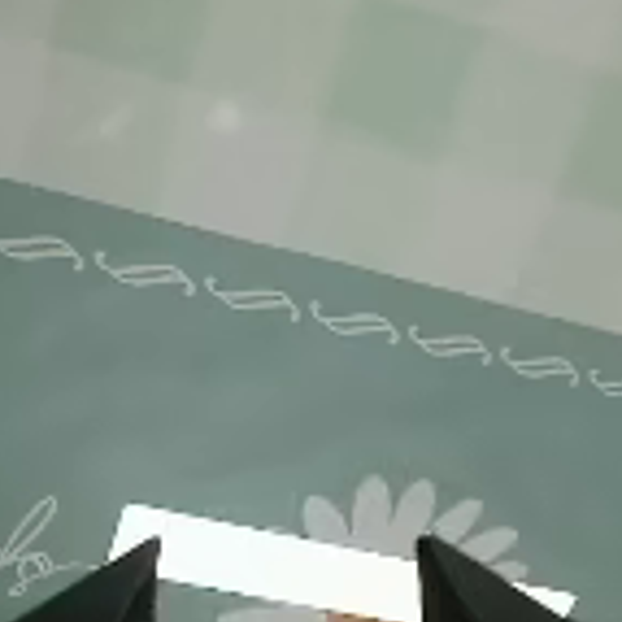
Question: How far away does the spot at column 406, row 524 sit from the point where this was shot? Answer in mm.
Answer: 373mm

Question: How far away does the spot at column 376, row 484 sit from the point where this was shot? Answer in mm.
Answer: 364mm

Question: How far away does the spot at column 319, row 263 sit from the point where this was shot? Answer in mm.
Answer: 324mm

